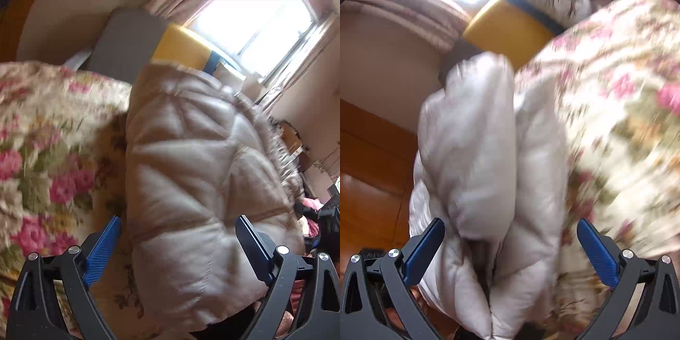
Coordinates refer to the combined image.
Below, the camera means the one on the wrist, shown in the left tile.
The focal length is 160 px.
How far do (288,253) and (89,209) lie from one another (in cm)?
18.2

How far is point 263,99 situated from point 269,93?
10.8cm

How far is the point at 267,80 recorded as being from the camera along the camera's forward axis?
4.839 ft

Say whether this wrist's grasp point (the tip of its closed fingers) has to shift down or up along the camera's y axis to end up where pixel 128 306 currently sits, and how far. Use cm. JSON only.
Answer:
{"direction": "down", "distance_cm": 9.5}

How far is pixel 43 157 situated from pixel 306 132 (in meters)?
3.343

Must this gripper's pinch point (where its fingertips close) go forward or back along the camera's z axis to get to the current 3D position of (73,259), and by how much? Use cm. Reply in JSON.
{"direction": "back", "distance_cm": 7.2}

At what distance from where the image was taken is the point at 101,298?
0.355ft

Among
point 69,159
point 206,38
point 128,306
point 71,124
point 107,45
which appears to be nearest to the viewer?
point 128,306

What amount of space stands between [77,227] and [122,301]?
89 mm

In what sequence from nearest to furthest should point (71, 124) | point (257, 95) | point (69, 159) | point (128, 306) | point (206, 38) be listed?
point (128, 306)
point (69, 159)
point (71, 124)
point (206, 38)
point (257, 95)

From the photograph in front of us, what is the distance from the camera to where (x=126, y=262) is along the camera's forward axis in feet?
0.472

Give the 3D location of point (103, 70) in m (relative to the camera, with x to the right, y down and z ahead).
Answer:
(-0.429, -0.626, 0.817)

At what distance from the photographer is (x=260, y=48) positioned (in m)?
1.170

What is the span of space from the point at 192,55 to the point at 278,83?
3.811ft

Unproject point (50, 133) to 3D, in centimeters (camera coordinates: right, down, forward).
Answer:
(-17.2, -5.3, 18.2)

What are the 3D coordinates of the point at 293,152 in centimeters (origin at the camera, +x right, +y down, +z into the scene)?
(176.7, -26.4, 182.3)

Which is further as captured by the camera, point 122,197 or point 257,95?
point 257,95

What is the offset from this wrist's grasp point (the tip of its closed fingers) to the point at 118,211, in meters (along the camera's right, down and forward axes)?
(-0.068, 0.009, 0.051)

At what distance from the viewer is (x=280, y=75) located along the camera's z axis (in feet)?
4.267

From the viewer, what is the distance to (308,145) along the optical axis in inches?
82.50

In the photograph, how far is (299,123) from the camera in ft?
6.778

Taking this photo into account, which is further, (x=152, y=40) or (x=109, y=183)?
(x=152, y=40)

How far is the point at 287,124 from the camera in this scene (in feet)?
6.141

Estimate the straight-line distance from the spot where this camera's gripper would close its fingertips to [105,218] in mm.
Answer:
89

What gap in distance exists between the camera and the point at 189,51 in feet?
2.911

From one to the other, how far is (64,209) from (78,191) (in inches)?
1.12

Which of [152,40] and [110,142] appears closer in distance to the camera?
[110,142]
